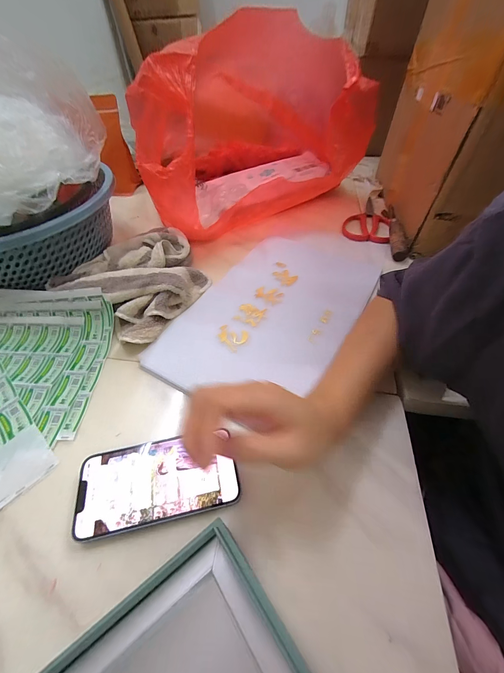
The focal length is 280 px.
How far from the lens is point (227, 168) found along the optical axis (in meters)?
0.72

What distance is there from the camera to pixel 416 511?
256 mm

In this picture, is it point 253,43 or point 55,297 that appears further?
point 253,43

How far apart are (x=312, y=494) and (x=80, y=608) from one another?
20.3 cm

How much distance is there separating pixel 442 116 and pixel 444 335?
392 millimetres

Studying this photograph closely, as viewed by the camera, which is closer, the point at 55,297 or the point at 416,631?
the point at 416,631

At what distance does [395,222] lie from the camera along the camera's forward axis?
0.52 metres

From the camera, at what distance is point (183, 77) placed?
381 mm

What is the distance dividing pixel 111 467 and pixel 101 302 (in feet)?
0.68

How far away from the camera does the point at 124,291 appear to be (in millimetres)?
379

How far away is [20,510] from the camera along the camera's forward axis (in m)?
0.25

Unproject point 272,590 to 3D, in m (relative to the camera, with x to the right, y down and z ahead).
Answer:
(0.016, 0.200, 0.224)

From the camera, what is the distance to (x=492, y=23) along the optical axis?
39.6cm

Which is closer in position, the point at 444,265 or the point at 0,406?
the point at 444,265

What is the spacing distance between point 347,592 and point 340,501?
61 mm

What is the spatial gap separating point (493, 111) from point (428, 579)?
480 millimetres

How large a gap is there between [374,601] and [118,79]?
8.775 feet

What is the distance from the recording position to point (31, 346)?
369mm

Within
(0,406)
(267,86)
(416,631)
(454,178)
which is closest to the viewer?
(416,631)

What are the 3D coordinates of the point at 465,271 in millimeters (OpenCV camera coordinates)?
(148, -46, 197)

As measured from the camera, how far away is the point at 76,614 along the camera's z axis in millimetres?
211

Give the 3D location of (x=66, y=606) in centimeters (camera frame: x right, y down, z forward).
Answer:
(-14.2, 20.7, 21.5)

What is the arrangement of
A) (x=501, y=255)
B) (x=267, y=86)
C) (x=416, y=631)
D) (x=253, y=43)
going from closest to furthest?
(x=501, y=255), (x=416, y=631), (x=253, y=43), (x=267, y=86)
